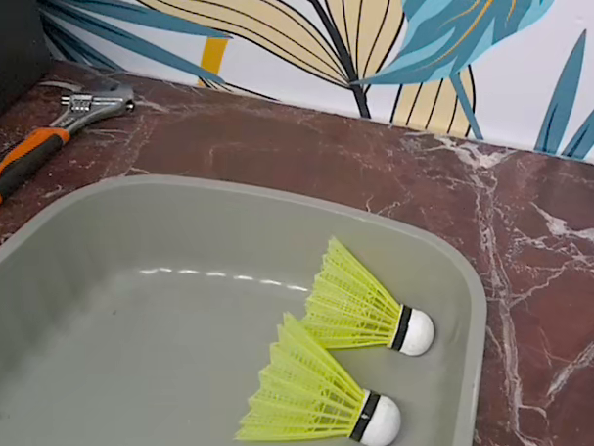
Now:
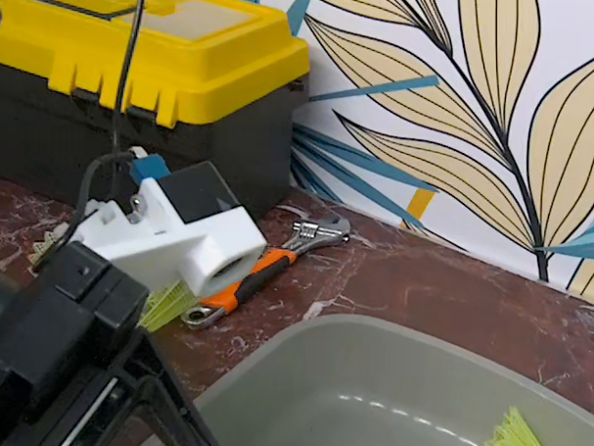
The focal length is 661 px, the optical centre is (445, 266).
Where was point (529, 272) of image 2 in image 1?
[348, 111]
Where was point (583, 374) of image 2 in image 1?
[414, 200]
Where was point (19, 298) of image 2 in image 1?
moved
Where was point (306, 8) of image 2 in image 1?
out of view
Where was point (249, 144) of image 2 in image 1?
out of view
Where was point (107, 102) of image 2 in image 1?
out of view
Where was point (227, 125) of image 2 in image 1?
out of view
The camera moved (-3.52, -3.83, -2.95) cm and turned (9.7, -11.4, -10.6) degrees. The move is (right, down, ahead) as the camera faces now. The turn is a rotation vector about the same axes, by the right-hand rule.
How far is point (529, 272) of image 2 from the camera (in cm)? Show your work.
In image 1: (348, 111)
Lens distortion: small, but non-square pixels can throw off triangulation
Estimated depth: about 68.8 cm
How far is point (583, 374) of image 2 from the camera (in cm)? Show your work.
In image 1: (414, 200)
Lens distortion: small, but non-square pixels can throw off triangulation
Estimated depth: about 54.9 cm
